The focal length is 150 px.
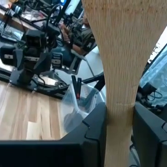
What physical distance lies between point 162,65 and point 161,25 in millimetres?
2696

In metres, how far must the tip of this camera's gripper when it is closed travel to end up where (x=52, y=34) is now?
0.507

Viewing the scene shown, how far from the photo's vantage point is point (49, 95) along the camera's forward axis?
834mm

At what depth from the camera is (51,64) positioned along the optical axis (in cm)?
55.0

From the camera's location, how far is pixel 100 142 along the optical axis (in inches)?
2.55

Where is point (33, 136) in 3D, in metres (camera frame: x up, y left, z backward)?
(-0.194, 0.181, -0.580)

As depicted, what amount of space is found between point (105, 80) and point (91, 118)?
2.5 centimetres

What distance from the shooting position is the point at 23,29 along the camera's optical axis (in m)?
1.568

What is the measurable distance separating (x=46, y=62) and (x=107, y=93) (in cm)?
45.1

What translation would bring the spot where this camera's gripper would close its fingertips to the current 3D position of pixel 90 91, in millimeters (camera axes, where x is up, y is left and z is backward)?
(-23, -15, -735)

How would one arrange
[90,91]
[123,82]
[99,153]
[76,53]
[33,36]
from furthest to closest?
1. [76,53]
2. [90,91]
3. [33,36]
4. [123,82]
5. [99,153]

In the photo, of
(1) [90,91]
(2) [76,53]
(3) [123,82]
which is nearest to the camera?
(3) [123,82]

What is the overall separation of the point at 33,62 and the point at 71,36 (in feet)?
4.567

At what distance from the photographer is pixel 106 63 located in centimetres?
8.4

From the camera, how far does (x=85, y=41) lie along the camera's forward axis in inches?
70.71

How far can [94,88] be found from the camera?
84.1 centimetres

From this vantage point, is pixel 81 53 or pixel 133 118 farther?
pixel 81 53

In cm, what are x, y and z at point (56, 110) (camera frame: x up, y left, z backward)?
(-13.3, 13.0, -77.2)

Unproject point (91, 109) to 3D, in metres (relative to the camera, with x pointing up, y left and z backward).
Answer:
(-0.146, -0.048, -0.854)

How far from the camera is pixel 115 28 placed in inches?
2.99

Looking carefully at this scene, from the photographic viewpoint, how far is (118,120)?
0.097 meters

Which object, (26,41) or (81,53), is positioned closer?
(26,41)

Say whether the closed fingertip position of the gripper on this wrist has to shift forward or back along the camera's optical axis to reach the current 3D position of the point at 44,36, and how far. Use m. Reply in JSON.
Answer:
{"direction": "forward", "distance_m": 0.423}

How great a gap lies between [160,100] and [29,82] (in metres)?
2.197

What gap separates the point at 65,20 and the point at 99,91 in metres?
1.447

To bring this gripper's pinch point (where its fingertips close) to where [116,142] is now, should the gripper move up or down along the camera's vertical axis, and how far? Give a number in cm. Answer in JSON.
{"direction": "down", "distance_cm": 2.2}

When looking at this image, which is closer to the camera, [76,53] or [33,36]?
[33,36]
